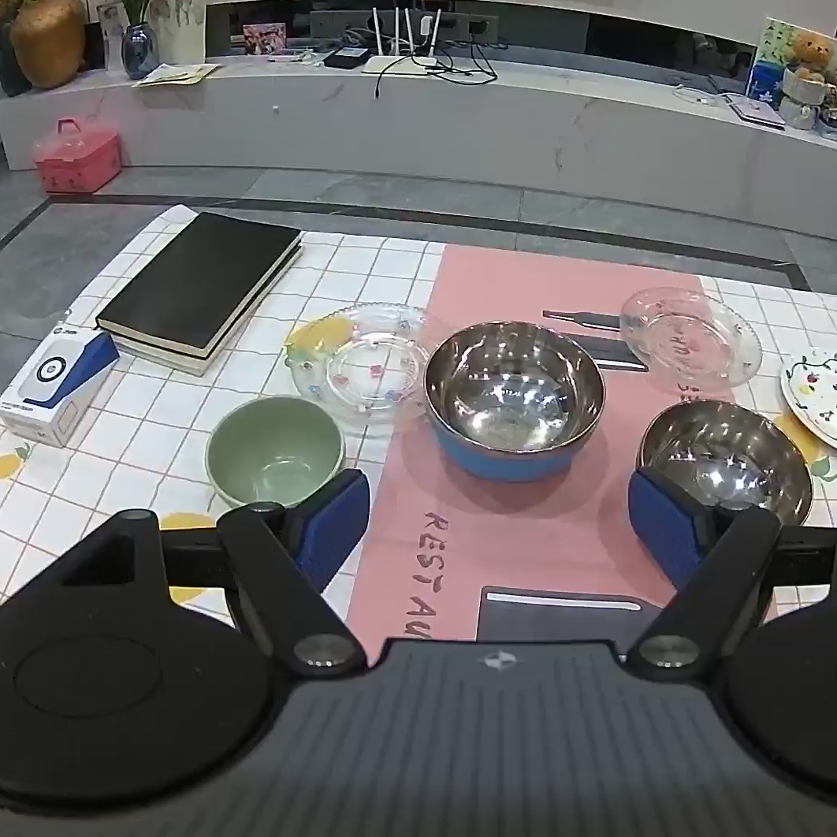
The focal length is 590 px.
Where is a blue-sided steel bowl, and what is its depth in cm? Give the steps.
Location: (514, 398)
Opposite edges: (426, 401), (604, 401)
Apparent size = 604 − 426 = 178 px
Real size ≈ 12.4 cm
Distance from the camera = focal length × real size / apparent size = 590 × 12.4 / 178 = 41.1 cm
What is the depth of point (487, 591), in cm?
36.1
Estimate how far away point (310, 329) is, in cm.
53.4
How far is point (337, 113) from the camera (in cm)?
153.2
